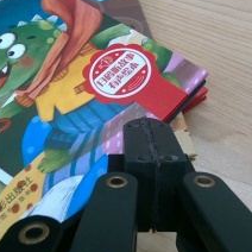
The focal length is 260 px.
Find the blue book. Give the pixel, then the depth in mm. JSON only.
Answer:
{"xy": [20, 89], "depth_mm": 125}

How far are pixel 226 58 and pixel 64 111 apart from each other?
0.104 metres

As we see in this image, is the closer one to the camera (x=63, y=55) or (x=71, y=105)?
(x=71, y=105)

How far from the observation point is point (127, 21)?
154mm

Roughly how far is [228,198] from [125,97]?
59 mm

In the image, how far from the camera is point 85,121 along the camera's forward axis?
0.105 m

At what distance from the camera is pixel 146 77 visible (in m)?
0.112

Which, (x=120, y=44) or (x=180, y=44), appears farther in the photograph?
(x=180, y=44)

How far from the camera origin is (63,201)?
0.089 m

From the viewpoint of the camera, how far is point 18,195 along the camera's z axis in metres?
0.094

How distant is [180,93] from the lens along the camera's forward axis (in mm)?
106

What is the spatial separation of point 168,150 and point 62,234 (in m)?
0.039

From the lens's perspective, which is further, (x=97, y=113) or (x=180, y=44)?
(x=180, y=44)

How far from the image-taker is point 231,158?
12.8 centimetres

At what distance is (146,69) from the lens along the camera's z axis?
0.115 m

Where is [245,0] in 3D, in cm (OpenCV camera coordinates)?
(8.1, -8.6, 17.6)

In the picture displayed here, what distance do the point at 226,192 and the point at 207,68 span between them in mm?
105

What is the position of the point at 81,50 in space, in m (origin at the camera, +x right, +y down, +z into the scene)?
(-0.023, -0.039, 0.133)
